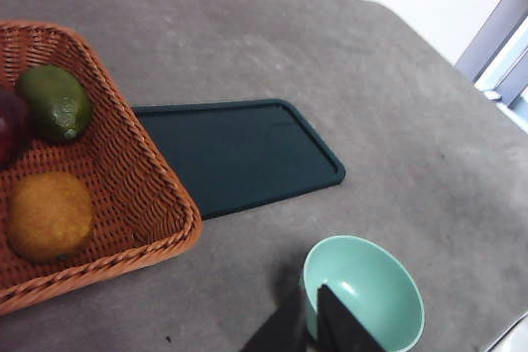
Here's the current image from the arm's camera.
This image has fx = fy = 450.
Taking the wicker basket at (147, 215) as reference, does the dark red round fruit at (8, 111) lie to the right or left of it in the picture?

Left

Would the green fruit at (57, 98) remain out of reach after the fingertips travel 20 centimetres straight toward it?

Yes

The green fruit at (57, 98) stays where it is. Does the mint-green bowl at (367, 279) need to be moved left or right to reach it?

Left

